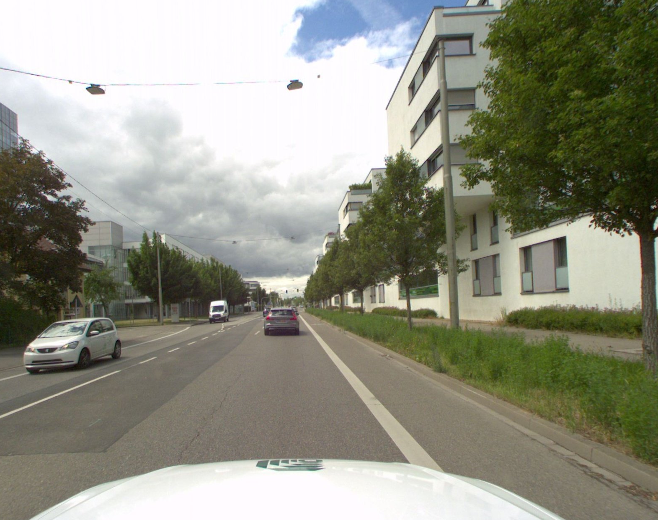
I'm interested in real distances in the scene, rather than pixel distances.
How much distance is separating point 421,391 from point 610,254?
12636mm

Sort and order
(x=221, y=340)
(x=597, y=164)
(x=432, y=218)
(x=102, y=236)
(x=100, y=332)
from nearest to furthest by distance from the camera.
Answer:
(x=597, y=164) < (x=100, y=332) < (x=432, y=218) < (x=221, y=340) < (x=102, y=236)

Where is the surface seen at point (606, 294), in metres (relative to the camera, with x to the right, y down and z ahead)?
(10.13, 1.38, 16.25)

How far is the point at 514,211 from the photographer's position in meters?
6.91

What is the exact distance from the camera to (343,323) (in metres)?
24.5

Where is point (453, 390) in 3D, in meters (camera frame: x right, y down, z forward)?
(2.10, 2.24, 7.07)

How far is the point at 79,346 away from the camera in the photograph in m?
11.1

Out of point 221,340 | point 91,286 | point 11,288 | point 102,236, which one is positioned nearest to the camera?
point 221,340

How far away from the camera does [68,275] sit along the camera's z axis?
870 inches

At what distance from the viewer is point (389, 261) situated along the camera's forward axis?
17.4 meters

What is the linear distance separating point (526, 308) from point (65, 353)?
1848cm

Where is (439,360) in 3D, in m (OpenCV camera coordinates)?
(2.20, 2.06, 8.43)

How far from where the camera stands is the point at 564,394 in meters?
4.95

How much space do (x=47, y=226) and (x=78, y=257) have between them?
1.95 meters

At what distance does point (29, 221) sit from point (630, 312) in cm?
2419

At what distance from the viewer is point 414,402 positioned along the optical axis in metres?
6.26

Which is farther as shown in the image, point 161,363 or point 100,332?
point 100,332

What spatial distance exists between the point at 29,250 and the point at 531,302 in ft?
79.5

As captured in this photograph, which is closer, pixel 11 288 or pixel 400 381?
pixel 400 381

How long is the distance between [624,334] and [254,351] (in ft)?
37.4

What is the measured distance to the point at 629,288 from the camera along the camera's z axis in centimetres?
1522

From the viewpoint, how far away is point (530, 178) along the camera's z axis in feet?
20.2

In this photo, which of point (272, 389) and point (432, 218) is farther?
point (432, 218)
